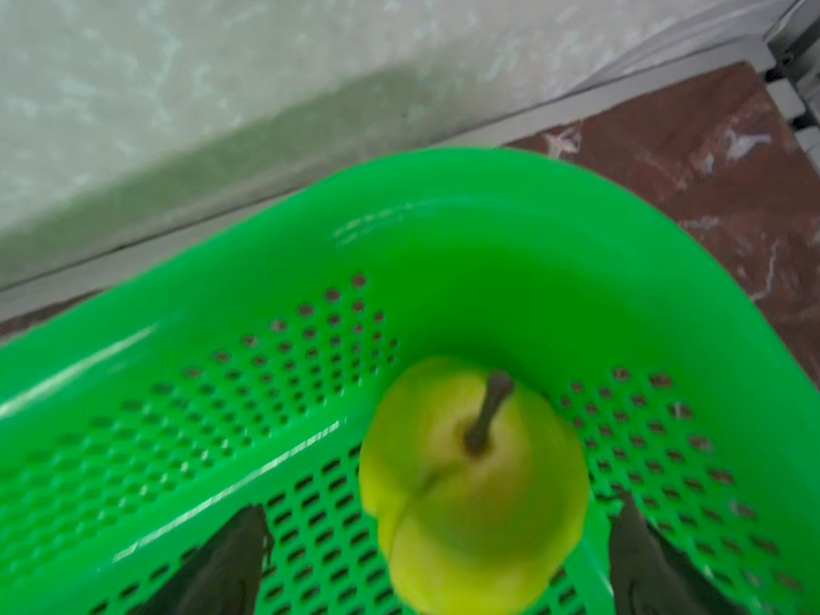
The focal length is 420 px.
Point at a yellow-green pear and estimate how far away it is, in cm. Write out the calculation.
Pixel: (470, 492)
Edges: (370, 427), (563, 563)
Size in pixels = sqrt((563 - 370)^2 + (563 - 427)^2) = 236 px
Physical size: about 6.5 cm
Depth = focal length * physical size / size in pixels = 420 * 6.5 / 236 = 11.6 cm
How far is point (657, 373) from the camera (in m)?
0.095
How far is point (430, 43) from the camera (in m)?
0.171
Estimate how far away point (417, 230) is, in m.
0.095
